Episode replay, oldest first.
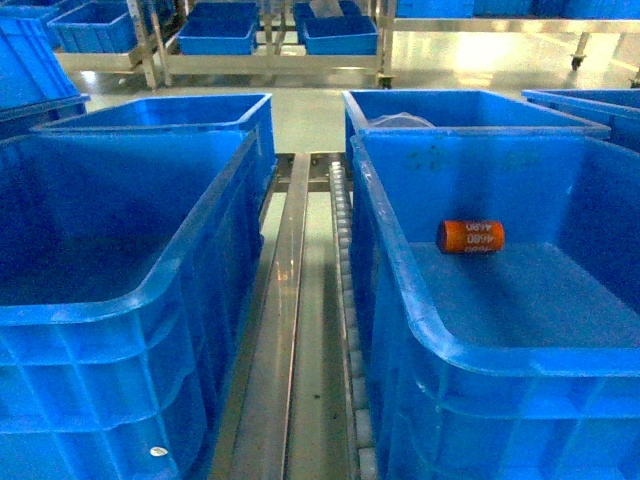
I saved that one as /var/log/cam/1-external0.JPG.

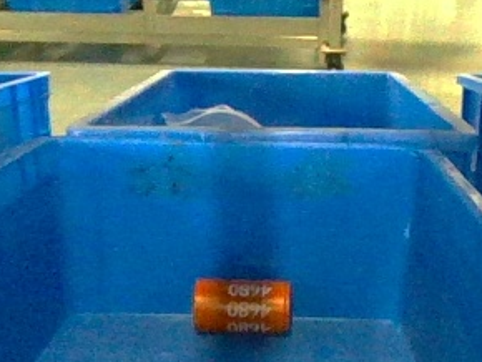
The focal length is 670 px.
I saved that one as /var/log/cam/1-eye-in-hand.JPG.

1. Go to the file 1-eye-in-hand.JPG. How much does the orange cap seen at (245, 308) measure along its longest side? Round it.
0.08 meters
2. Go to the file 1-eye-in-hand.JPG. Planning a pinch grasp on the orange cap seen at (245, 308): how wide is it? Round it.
0.04 meters
